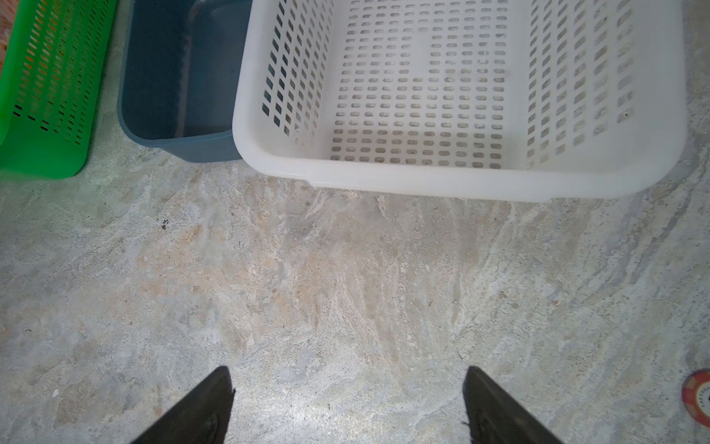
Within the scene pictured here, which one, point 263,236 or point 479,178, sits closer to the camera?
point 479,178

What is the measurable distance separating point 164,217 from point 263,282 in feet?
0.493

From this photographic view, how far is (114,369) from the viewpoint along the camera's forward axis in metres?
0.282

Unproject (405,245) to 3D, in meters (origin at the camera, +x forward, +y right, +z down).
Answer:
(0.250, 0.061, 0.011)

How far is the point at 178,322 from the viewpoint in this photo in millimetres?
278

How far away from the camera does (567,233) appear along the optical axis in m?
0.228

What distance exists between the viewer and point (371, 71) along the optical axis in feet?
0.912

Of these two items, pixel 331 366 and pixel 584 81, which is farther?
pixel 331 366

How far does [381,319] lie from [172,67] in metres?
0.379

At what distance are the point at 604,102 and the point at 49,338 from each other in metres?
0.578

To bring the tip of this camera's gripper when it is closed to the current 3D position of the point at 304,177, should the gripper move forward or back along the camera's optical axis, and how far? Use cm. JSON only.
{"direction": "forward", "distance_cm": 7.0}

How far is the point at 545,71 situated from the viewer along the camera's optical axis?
21.2cm

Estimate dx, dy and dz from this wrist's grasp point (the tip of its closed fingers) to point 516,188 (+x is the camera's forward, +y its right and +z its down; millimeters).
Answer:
(48, 98, -75)

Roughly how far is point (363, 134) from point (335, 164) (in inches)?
4.79

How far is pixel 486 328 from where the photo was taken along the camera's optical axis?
0.745 ft

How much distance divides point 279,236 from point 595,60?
287mm

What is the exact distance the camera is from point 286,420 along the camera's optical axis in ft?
0.799

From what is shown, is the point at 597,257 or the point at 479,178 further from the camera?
the point at 597,257

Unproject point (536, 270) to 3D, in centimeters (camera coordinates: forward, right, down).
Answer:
(22.7, 17.5, 3.1)

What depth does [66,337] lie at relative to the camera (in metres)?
0.299

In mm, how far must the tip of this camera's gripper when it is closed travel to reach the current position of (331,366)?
165

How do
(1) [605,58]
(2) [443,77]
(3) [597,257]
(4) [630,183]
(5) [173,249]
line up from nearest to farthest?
1. (4) [630,183]
2. (1) [605,58]
3. (3) [597,257]
4. (2) [443,77]
5. (5) [173,249]

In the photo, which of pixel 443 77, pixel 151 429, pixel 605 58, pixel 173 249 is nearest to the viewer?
pixel 151 429

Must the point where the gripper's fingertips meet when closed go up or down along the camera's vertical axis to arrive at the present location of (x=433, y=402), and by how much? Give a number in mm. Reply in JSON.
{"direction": "down", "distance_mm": 91}

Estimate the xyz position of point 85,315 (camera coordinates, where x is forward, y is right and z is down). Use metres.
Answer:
(0.300, -0.312, 0.091)

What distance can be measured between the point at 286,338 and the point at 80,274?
28.0cm

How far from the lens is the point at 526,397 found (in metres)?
0.214
